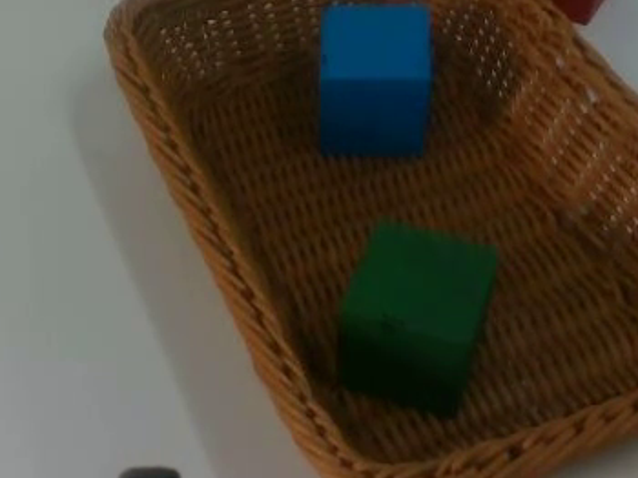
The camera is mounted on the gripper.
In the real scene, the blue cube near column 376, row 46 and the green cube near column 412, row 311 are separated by 14.9 cm, point to point.
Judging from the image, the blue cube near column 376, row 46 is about 6.8 cm long.
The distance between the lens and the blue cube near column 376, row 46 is 50.3 cm.
